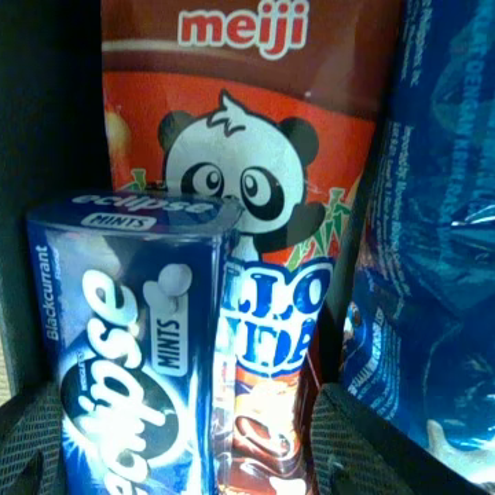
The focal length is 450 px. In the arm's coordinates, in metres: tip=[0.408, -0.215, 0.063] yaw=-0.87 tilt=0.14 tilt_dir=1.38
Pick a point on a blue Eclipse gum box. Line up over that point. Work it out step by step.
Blue Eclipse gum box: at (131, 248)
Where the gripper would land: (177, 405)
Offset right in the image ≈ -0.008 m
Offset up in the image ≈ 0.039 m
Image right, in the arm's axes = (cos(yaw), sin(yaw)) = (cos(-0.87), sin(-0.87)) = (0.645, -0.764)
Image up, in the arm's axes = (-sin(yaw), cos(yaw)) = (0.764, 0.645)
Move = offset right · image right + offset up · image up = -0.008 · (0.645, -0.764) + 0.039 · (0.764, 0.645) = (0.025, 0.031) m
Goal = tip + move = (0.408, -0.215) + (0.025, 0.031) = (0.433, -0.184) m
Length of the move = √(0.025² + 0.031²) = 0.040 m
Lined up before the move (within 0.02 m)? 0.040 ≥ 0.02, so no
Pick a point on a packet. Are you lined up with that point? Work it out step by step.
Packet: at (483, 336)
Where the gripper would land: (177, 405)
Offset right in the image ≈ 0.051 m
Offset up in the image ≈ 0.026 m
Image right, in the arm's axes = (cos(yaw), sin(yaw)) = (cos(-0.87), sin(-0.87)) = (0.645, -0.764)
Image up, in the arm's axes = (-sin(yaw), cos(yaw)) = (0.764, 0.645)
Move = offset right · image right + offset up · image up = 0.051 · (0.645, -0.764) + 0.026 · (0.764, 0.645) = (0.053, -0.022) m
Goal = tip + move = (0.408, -0.215) + (0.053, -0.022) = (0.461, -0.237) m
Length of the move = √(0.053² + (-0.022)²) = 0.057 m
Lined up (within 0.02 m)? 0.057 ≥ 0.02, so no
